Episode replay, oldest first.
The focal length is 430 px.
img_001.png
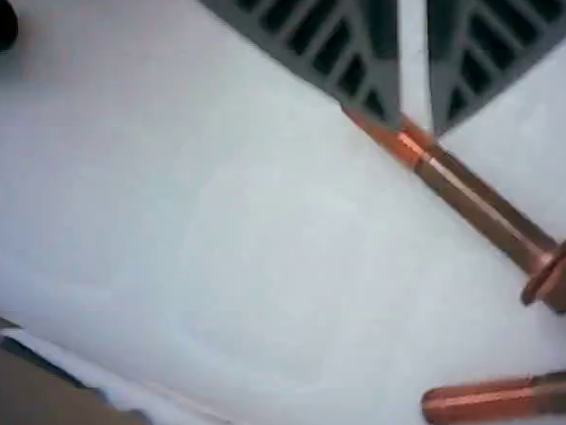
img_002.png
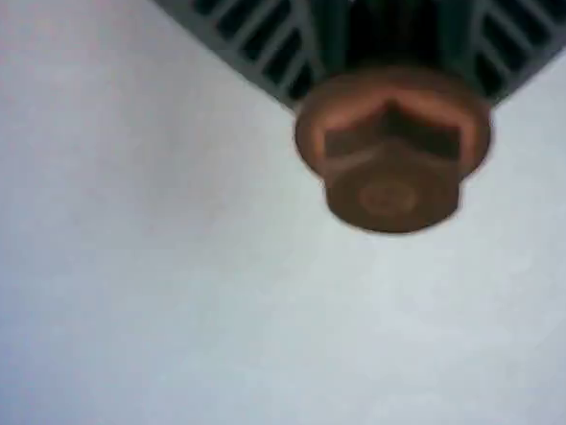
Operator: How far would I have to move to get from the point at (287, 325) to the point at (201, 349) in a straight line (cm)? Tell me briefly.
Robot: About 5.4 cm, straight-line.
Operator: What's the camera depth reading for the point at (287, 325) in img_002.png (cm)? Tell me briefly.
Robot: Its depth is about 26.7 cm.
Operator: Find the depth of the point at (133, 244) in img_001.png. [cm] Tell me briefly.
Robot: Depth: 21.3 cm.
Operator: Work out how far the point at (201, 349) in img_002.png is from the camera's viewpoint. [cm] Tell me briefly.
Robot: I'd estimate 25.7 cm.
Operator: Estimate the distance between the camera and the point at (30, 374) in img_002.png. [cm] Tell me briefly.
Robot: Roughly 23.7 cm from the viewpoint.
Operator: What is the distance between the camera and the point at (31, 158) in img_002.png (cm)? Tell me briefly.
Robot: Looks like 23.4 cm.
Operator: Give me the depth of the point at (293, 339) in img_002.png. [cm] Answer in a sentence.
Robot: The camera is 26.7 cm from the point at (293, 339) in img_002.png.
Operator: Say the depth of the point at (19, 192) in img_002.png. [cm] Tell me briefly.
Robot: Somewhere near 23.4 cm.
